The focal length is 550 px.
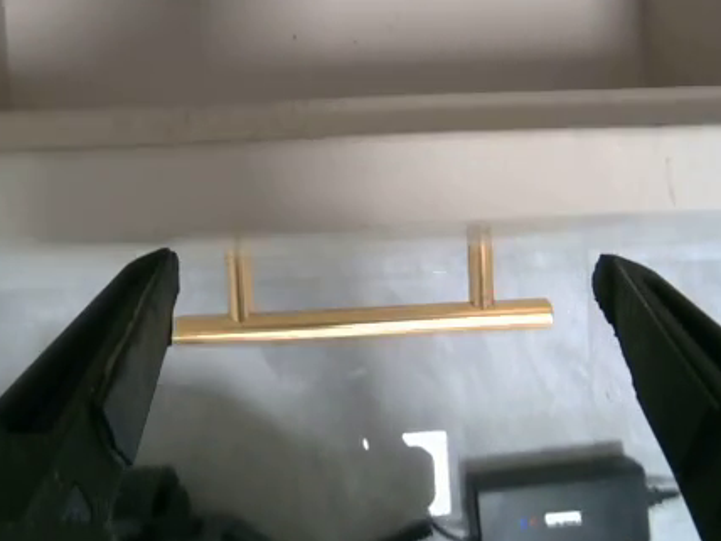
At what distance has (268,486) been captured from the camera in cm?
66.3

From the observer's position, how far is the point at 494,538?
2.065 ft

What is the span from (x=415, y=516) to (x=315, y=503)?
123 mm

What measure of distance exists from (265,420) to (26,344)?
316 millimetres

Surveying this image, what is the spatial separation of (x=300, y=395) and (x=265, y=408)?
0.151ft

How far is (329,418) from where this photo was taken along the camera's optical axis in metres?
0.667

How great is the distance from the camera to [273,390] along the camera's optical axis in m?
0.668

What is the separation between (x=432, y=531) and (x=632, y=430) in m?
0.275

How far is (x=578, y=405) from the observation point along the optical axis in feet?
2.212

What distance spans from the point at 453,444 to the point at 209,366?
12.29 inches

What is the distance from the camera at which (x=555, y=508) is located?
0.643 meters

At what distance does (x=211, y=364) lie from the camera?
2.194 feet

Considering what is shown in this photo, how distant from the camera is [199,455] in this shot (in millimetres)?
658

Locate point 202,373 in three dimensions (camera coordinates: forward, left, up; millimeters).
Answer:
(667, 193, -126)

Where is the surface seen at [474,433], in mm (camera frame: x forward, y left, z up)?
(668, -137, -199)

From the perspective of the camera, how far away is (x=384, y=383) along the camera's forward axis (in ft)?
2.198

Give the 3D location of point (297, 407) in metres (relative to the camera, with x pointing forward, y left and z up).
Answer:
(0.668, 0.078, -0.167)

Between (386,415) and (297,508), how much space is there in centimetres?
15.7
